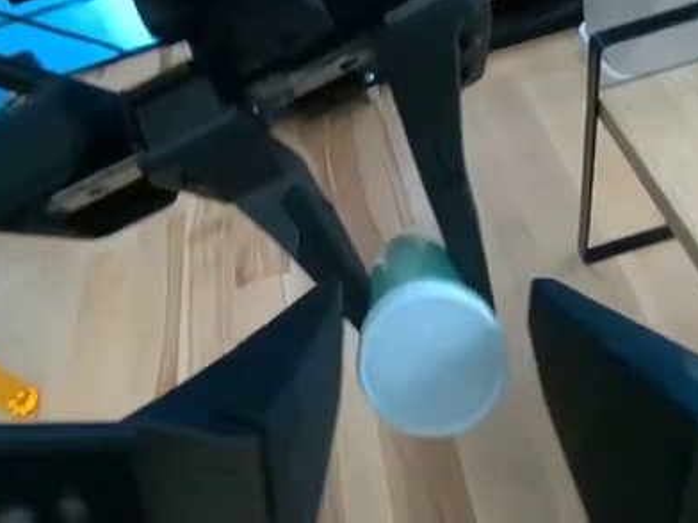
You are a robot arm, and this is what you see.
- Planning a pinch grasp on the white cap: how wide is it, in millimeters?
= 27
